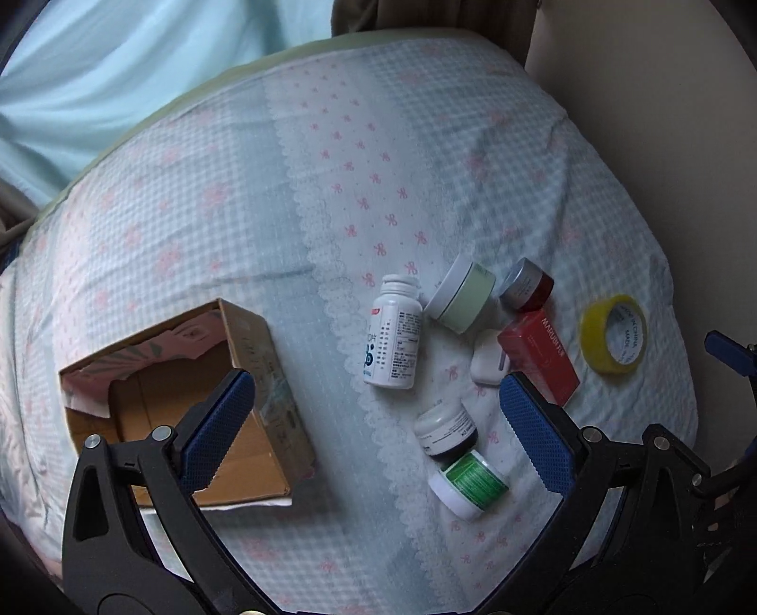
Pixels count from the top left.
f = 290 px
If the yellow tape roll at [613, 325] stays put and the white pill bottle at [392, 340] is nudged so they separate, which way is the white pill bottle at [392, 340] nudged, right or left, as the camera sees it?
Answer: Left.
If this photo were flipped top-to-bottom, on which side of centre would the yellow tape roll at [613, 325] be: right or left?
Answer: Right.
